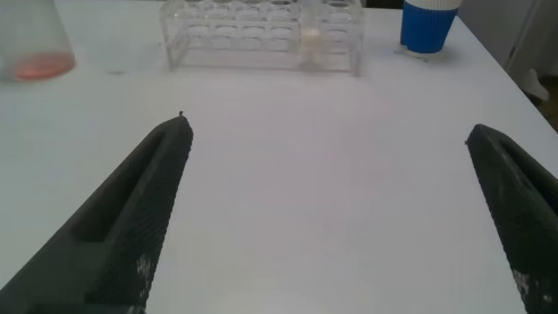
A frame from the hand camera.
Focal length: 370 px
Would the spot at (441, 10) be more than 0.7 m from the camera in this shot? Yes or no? No
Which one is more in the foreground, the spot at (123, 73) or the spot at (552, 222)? The spot at (552, 222), it seems.
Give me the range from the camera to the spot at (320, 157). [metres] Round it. Looks like 0.34 m.
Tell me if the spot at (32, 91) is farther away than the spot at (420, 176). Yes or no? Yes
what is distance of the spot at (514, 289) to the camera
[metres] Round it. Roughly 0.24 m.
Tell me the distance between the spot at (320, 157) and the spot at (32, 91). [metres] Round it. The distance is about 0.34 m.
